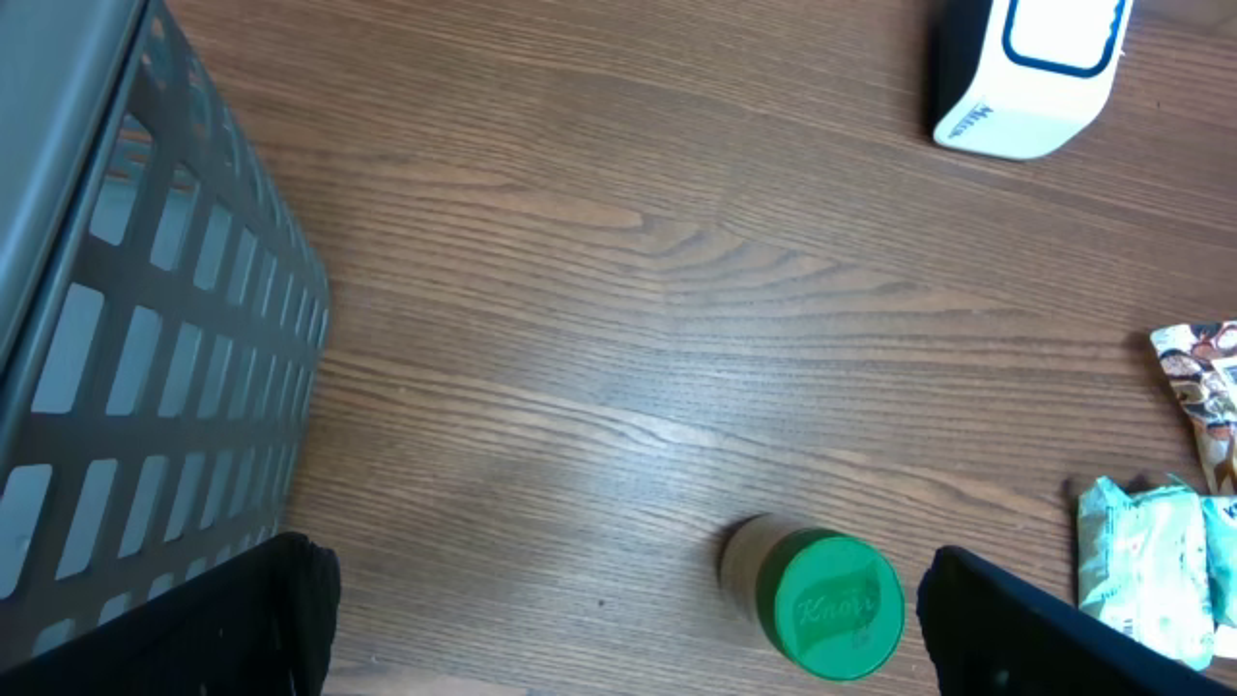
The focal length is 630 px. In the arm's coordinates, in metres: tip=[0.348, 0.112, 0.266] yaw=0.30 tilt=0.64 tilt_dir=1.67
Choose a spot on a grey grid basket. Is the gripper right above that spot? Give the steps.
Grey grid basket: pixel (165, 302)
Where the gripper would land: (548, 485)
Offset right in the image ≈ -0.104 m
Offset up in the image ≈ 0.053 m
Image right, in the arm's axes = (cos(yaw), sin(yaw)) = (cos(0.30), sin(0.30)) = (0.955, 0.296)
Image up, in the arm's axes = (-sin(yaw), cos(yaw)) = (-0.296, 0.955)
Move = offset right * image right + offset up * image up = -0.104 * (0.955, 0.296) + 0.053 * (-0.296, 0.955) = (-0.115, 0.020) m
New position = tip + move = (0.348, 0.112) + (-0.115, 0.020) = (0.233, 0.132) m
Length of the move = sqrt((-0.115)^2 + 0.020^2) = 0.117 m
Lined up (within 0.02 m)? 0.117 >= 0.02, so no
